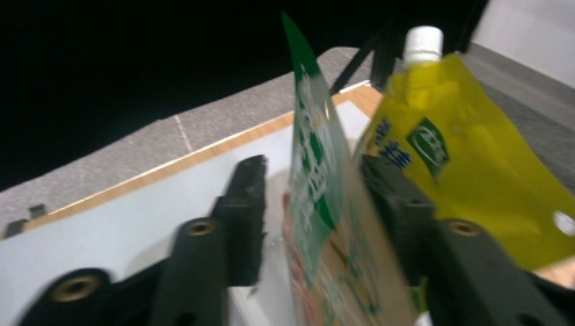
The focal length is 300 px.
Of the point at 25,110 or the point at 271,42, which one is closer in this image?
the point at 25,110

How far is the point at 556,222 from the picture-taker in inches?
3.96

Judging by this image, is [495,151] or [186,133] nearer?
[495,151]

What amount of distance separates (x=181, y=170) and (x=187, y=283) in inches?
14.75

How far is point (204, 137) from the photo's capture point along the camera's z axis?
1.34 meters

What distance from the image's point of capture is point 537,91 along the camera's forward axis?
52.84 inches

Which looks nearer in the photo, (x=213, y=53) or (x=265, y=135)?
(x=265, y=135)

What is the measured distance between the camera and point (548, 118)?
1233 mm

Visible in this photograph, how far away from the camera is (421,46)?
0.17 m

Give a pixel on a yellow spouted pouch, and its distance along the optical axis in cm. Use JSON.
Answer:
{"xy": [468, 163], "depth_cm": 13.7}

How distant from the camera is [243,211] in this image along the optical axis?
0.255 ft

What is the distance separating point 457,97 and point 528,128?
4.626ft

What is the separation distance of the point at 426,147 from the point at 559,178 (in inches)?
49.94

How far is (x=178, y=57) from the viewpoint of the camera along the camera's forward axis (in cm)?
108.4

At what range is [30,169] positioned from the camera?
1.14 metres

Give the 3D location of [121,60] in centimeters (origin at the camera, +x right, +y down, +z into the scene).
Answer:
(-56.2, -34.6, 99.4)

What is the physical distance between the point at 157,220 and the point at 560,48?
64.40 inches

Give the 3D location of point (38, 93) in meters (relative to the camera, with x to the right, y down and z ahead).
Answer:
(-0.801, -0.224, 0.944)
